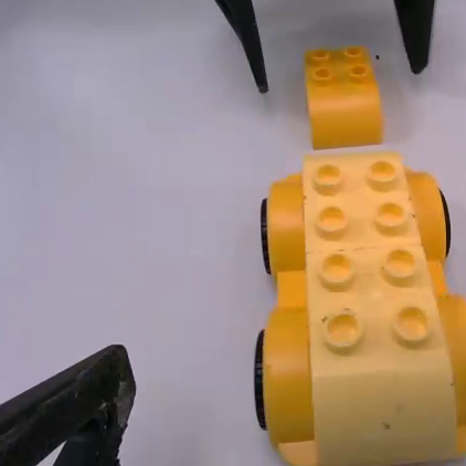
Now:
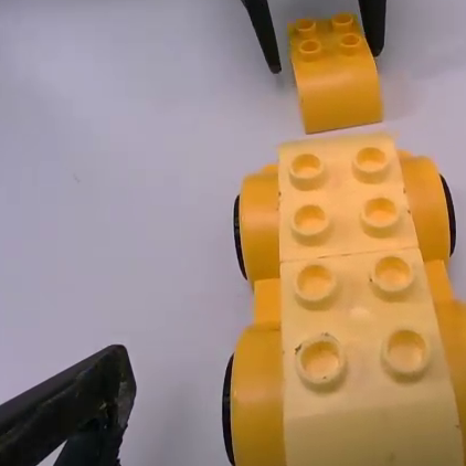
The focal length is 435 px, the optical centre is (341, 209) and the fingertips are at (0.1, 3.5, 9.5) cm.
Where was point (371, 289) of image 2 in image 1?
[383, 276]
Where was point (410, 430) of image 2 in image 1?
[414, 386]
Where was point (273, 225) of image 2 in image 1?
[298, 223]
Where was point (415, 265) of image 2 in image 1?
[419, 258]
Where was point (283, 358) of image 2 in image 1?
[309, 329]
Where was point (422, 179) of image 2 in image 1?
[423, 191]
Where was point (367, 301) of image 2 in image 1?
[380, 285]
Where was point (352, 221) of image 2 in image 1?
[367, 221]
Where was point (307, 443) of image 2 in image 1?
[331, 396]
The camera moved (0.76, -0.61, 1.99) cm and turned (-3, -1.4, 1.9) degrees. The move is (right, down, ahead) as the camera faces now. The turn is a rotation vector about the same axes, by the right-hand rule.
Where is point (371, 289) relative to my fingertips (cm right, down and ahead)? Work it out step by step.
In image 1: (383, 276)
Lens distortion: small
With the camera's turn undone = (383, 276) rotated by (3, 1.4, -1.9) degrees = (395, 251)
Parallax in y = 251 - 289 = -38 px
Pixels from centre = 251 - 209 = 42 px
Depth = (focal length · move down - pixels from centre · move ahead) / parallax = (435 · (-0.61) - 42 · 1.99) / (-38) = (-265.35 - 83.58) / (-38) = -348.93 / (-38) = 9.2 cm
Right of the camera = (x - centre x) · depth / focal length = (371 - 341) · 9.2 / 435 = 0.6 cm
Down from the camera = (y - centre y) · depth / focal length = (289 - 209) · 9.2 / 435 = 1.7 cm
Offset = (right, down, depth) - fingertips = (0.6, 1.7, 9.2) - (0.1, 3.5, 9.5) = (0.5, -1.8, -0.3) cm
Between the fingers? maybe
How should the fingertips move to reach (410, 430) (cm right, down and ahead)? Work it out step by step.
In image 1: (414, 386)
Lens distortion: small
With the camera's turn undone = (414, 386) rotated by (3, 1.4, -1.9) degrees = (429, 358)
Parallax in y = 358 - 430 = -72 px
Pixels from centre = 358 - 209 = 149 px
Depth = (focal length · move down - pixels from centre · move ahead) / parallax = (435 · (-0.61) - 149 · 1.99) / (-72) = (-265.35 - 296.51) / (-72) = -561.86 / (-72) = 7.8 cm
Right of the camera = (x - centre x) · depth / focal length = (410 - 341) · 7.8 / 435 = 1.2 cm
Down from the camera = (y - centre y) · depth / focal length = (430 - 209) · 7.8 / 435 = 4.0 cm
Offset = (right, down, depth) - fingertips = (1.2, 4.0, 7.8) - (0.1, 3.5, 9.5) = (1.1, 0.5, -1.7) cm
Between the fingers? yes
